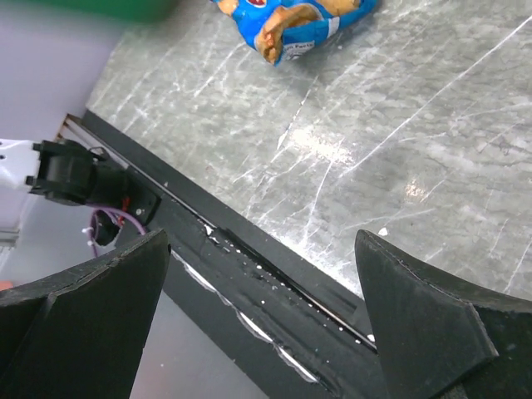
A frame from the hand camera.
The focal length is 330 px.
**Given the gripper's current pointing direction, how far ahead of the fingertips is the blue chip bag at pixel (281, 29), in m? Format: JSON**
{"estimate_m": 0.309}

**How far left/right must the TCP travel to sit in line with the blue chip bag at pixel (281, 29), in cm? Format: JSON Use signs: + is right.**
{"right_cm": 1.3}

